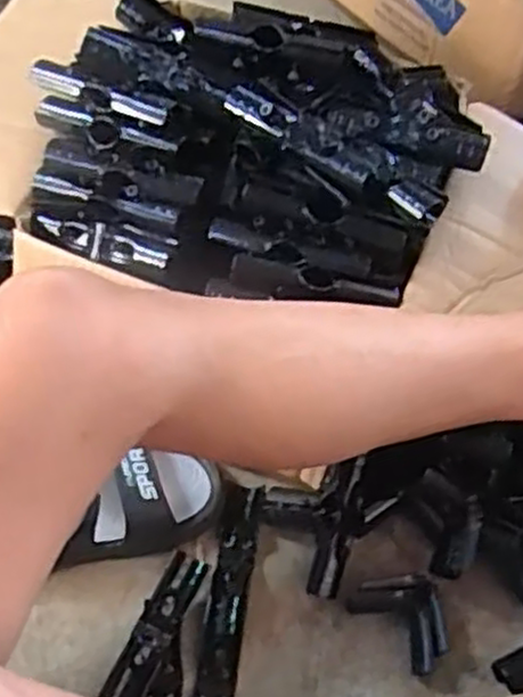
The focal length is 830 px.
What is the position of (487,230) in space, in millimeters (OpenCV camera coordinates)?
(189, -97, 700)

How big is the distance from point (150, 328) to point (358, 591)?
30.9 centimetres

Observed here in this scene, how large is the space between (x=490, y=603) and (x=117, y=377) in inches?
15.48

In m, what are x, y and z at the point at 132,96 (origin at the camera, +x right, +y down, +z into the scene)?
(-0.101, -0.198, 0.686)

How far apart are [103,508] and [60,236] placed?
8.97 inches

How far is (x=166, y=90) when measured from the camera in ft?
2.295

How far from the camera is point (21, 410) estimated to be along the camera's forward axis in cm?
45.1

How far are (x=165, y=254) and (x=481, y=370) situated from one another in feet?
0.866

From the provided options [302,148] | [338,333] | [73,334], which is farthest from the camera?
[302,148]

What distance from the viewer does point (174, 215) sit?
0.673 m

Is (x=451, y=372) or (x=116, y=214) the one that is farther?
(x=116, y=214)

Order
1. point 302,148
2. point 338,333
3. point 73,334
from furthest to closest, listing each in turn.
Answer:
point 302,148, point 338,333, point 73,334

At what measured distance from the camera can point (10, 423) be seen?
44.8cm

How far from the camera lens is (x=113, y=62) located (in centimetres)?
70.2

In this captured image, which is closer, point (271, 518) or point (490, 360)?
point (490, 360)

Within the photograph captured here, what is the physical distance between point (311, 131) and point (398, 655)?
1.380ft

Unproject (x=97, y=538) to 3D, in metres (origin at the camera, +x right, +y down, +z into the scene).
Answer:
(-0.134, 0.156, 0.676)

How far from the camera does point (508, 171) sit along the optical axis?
0.733m

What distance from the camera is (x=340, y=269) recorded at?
65.2 cm

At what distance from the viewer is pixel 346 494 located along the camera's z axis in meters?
0.673

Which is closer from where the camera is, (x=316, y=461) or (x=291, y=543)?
(x=316, y=461)

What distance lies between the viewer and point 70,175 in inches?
27.08

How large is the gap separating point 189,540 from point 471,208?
36.4 cm
